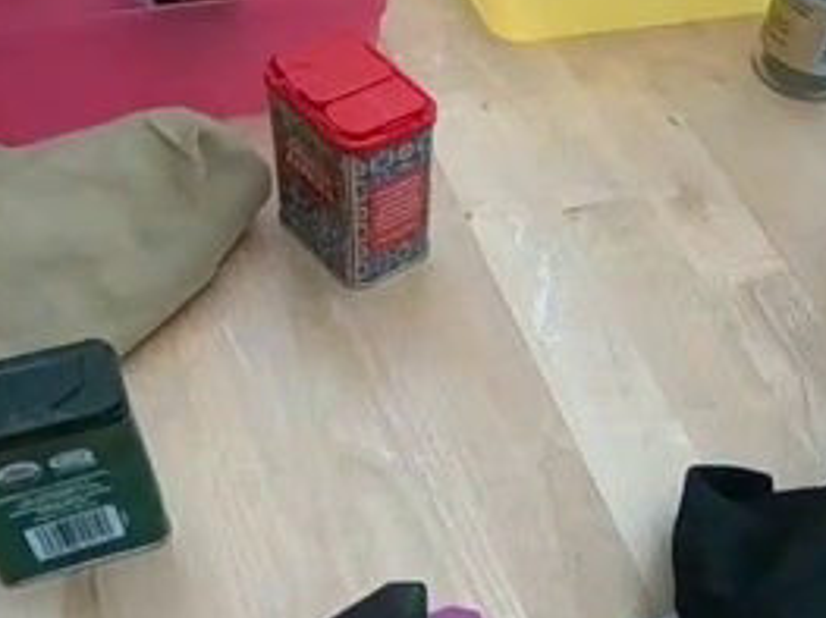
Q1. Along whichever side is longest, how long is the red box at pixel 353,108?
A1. 10.1 cm

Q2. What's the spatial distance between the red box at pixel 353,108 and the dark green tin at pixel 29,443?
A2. 18.0 cm

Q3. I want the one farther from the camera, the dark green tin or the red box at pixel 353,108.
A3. the red box

